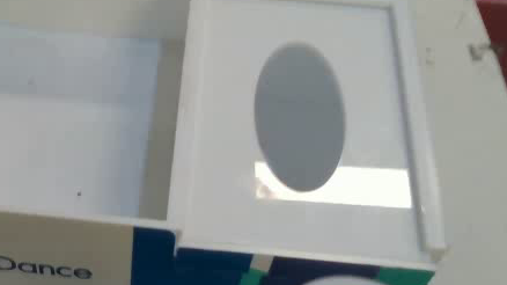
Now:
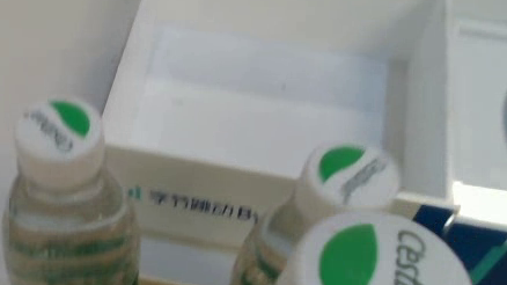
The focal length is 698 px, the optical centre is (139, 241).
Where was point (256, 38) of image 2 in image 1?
[2, 24]
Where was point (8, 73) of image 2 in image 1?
out of view
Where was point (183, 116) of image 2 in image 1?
out of view
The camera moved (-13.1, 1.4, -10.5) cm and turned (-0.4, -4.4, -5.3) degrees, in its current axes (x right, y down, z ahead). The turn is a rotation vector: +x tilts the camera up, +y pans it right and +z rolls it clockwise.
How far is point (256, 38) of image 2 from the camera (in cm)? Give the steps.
Match in image 1: (2, 24)
Lens distortion: small
With the camera's turn undone = (2, 24) rotated by (0.4, 4.4, 5.3) degrees = (77, 12)
Disparity in x = 77 − 256 = -179 px
Pixels from centre = 77 − 139 = -62 px
Depth = (focal length × move right − pixels from centre × move ahead) ÷ disparity = (698 × (-13.1) − (-62) × (-10.5)) ÷ (-179) = (-9143.8 − 651) ÷ (-179) = -9794.8 ÷ (-179) = 54.7 cm
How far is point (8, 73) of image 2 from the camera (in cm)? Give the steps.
Match in image 1: out of view, so can't triangulate
Depth by eye ≈ 54.1 cm
